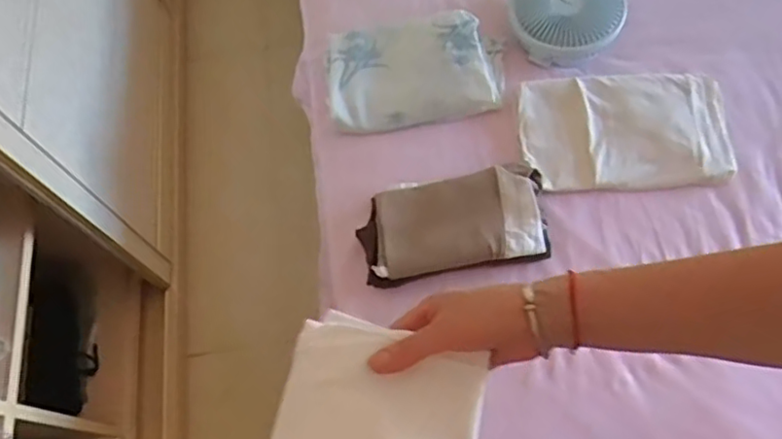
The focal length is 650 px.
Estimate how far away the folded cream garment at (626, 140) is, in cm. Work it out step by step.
Opposite edges: (520, 136), (727, 129)
Actual span ~ 32.1 cm
Span in the image = sqrt((727 - 520)**2 + (136 - 129)**2) = 207 px
Distance = focal length * actual span / span in the image = 650 * 32.1 / 207 = 100.8 cm
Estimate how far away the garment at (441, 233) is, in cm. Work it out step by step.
Opposite edges: (358, 241), (539, 207)
Actual span ~ 26.5 cm
Span in the image = sqrt((539 - 358)**2 + (241 - 207)**2) = 184 px
Distance = focal length * actual span / span in the image = 650 * 26.5 / 184 = 93.6 cm
